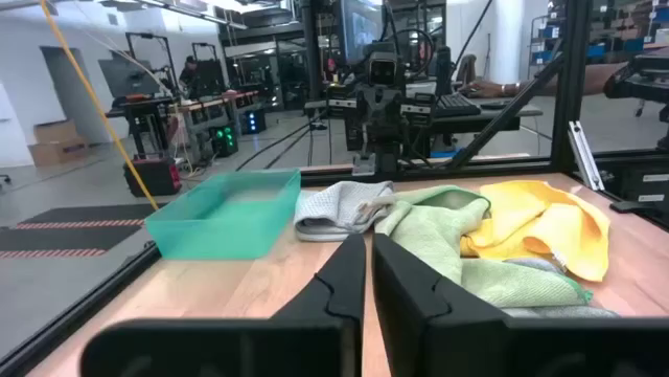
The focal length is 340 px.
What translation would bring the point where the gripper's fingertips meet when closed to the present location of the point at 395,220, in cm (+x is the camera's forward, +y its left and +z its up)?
(36.6, -7.2, -2.1)

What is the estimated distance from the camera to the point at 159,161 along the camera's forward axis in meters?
3.632

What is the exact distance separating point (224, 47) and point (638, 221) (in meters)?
5.700

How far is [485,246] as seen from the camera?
427mm

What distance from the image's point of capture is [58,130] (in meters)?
5.045

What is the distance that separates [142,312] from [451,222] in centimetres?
39.9

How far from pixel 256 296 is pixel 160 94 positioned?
468.9 cm

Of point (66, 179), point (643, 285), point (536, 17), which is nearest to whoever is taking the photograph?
point (643, 285)

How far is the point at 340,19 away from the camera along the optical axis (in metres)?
1.100

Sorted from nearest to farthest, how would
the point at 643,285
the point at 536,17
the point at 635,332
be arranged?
the point at 635,332, the point at 643,285, the point at 536,17

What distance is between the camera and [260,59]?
504.9 cm

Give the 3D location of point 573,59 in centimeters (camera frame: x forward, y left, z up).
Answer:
(62.4, -44.1, 24.7)

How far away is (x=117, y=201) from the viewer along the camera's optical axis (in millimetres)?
3611

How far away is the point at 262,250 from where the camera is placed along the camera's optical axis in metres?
0.496

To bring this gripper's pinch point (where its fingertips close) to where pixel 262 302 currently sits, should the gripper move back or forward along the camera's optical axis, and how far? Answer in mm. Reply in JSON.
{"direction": "forward", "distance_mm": 290}

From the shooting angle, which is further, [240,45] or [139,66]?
[240,45]

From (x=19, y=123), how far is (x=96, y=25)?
1.743m

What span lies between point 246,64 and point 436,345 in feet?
18.372

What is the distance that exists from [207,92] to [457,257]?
5.076 m

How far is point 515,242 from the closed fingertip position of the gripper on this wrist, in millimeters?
391

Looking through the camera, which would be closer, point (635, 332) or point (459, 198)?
point (635, 332)

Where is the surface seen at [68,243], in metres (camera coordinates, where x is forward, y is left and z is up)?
(2.752, 2.208, -0.424)

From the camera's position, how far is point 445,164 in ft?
2.448

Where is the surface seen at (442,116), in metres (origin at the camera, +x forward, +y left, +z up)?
(1.144, -0.358, 0.254)

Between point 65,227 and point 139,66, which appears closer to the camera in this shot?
point 65,227

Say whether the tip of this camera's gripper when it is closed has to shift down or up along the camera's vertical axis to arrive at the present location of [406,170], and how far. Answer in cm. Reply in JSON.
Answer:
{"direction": "up", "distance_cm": 6.8}

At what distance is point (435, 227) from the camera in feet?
1.401
